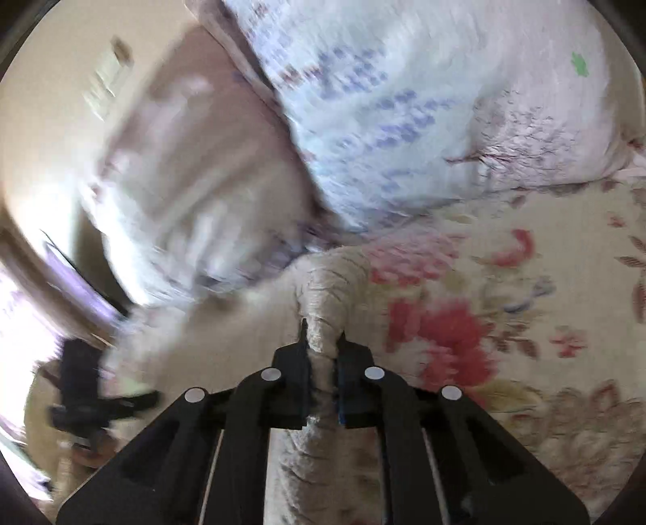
Distance of the spot at pixel [448, 192] from the lens, in cm?
20.8 centimeters
Check whether the distance from the camera to the spot at pixel [286, 200] is below 60 centimeters.
Yes
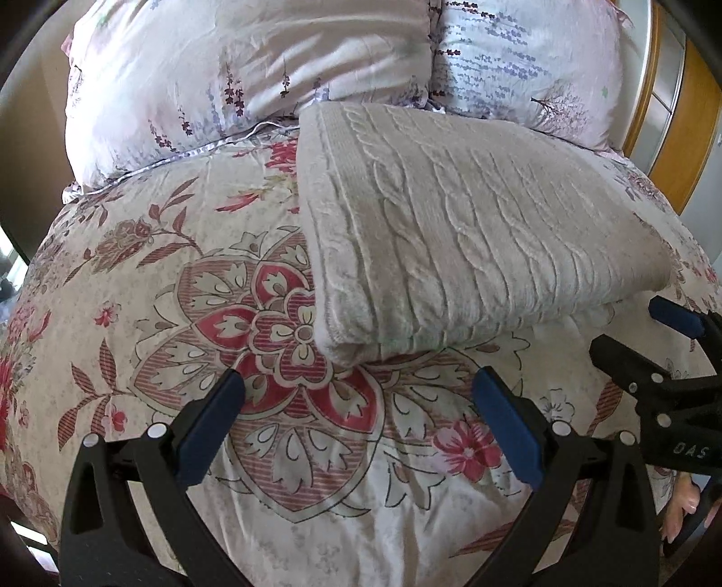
Distance of the spot at pixel [293, 402] from the lens, in cm?
10.6 centimeters
Check whether the distance from the camera to the spot at pixel [143, 308] is below 9 centimeters.
No
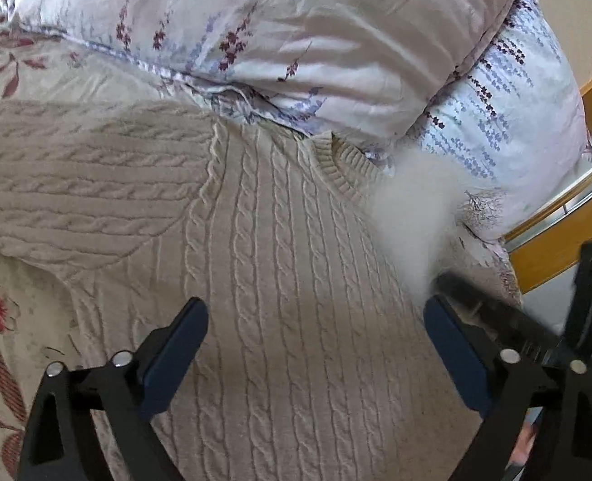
Distance of the spot at pixel [410, 115] from the lens, in cm?
28.2 centimeters
Check whether the distance from the camera to the spot at pixel [545, 284] is below 80 centimeters.
No
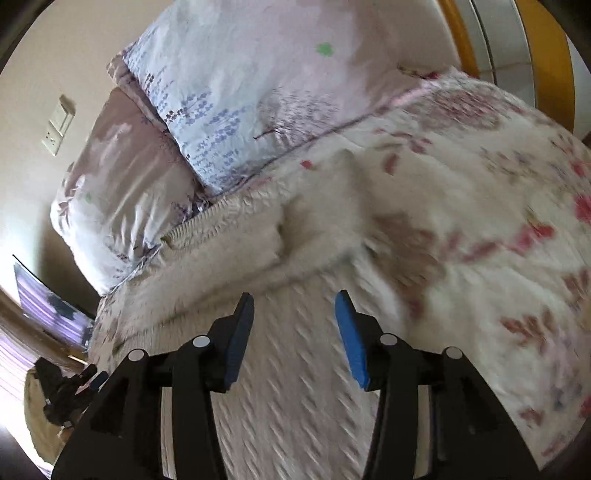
Distance of the spot at pixel [169, 284] from the lens, in cm?
32.6 centimeters
Check whether the distance from the camera to the spot at pixel [414, 417] is below 2 centimeters.
No
